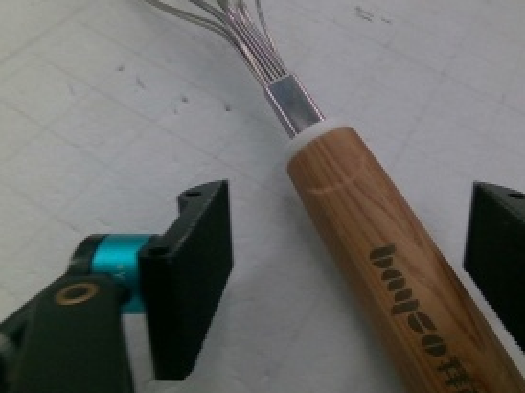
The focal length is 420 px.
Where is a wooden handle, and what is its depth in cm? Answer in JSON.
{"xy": [466, 386], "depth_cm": 8.6}
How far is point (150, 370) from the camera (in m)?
0.09
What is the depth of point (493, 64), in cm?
16.9
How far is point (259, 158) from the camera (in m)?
0.13
